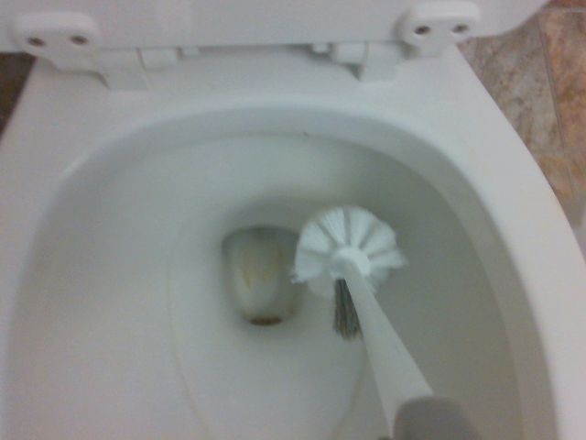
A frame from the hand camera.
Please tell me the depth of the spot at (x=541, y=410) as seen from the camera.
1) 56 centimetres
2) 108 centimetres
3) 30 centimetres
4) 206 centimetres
3

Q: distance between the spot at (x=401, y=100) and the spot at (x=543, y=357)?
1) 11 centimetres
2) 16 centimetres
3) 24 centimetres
2

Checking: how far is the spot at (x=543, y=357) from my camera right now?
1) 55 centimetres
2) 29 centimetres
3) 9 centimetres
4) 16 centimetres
2

